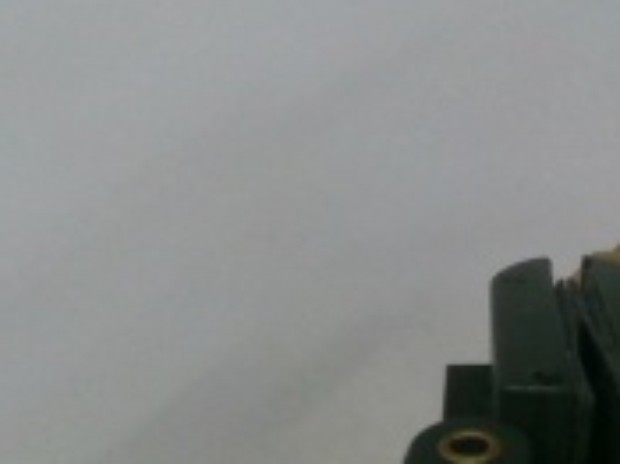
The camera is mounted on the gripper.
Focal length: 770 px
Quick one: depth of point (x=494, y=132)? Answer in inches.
about 8.8 inches

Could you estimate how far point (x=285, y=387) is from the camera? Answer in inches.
about 7.3 inches

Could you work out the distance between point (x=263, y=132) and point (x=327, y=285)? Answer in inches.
about 2.1 inches

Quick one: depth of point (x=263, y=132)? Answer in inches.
about 9.1 inches

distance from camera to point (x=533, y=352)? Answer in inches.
about 3.1 inches

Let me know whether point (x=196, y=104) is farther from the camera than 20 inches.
no

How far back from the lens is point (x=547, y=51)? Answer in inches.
about 9.4 inches

